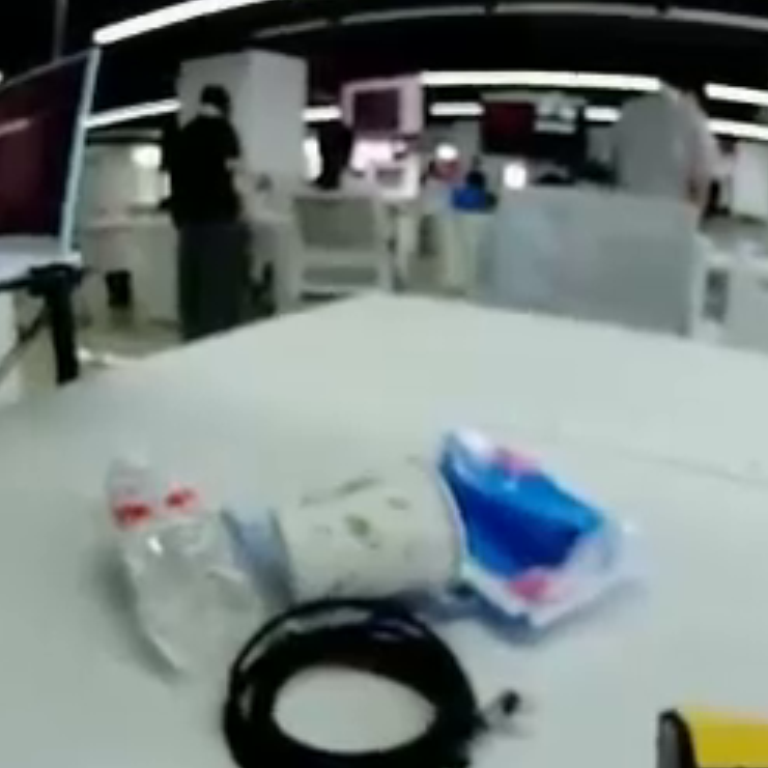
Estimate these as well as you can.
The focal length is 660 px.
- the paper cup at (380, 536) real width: 5.8 cm
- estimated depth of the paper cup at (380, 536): 30.5 cm
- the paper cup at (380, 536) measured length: 8.3 cm
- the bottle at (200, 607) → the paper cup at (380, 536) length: 9.3 cm
